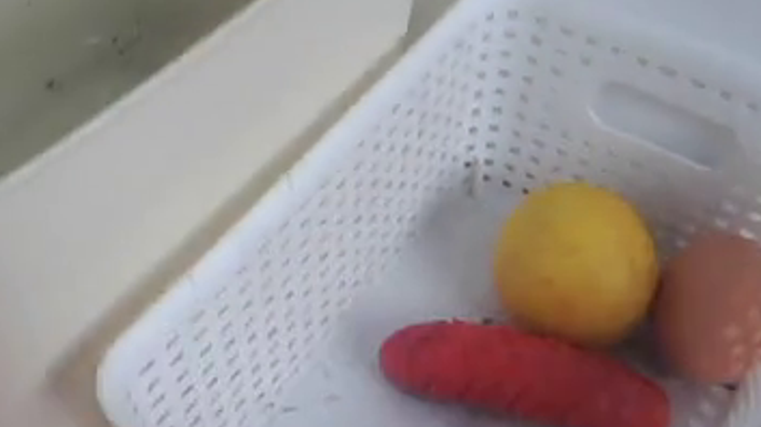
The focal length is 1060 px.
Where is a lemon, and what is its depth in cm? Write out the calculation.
Location: (572, 262)
Edges: (498, 238), (658, 284)
Size in pixels = sqrt((658 - 498)^2 + (284 - 238)^2) = 166 px
True size: about 5.4 cm
Depth = focal length * true size / size in pixels = 1060 * 5.4 / 166 = 34.5 cm
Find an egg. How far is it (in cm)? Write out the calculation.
Location: (718, 307)
Edges: (703, 382), (738, 235)
Size in pixels = sqrt((738 - 703)^2 + (382 - 235)^2) = 151 px
True size: about 5.1 cm
Depth = focal length * true size / size in pixels = 1060 * 5.1 / 151 = 35.8 cm
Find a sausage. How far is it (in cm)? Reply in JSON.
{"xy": [527, 384], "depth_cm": 33.3}
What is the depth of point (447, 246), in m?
0.394
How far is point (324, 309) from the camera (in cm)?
35.1
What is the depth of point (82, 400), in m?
0.284
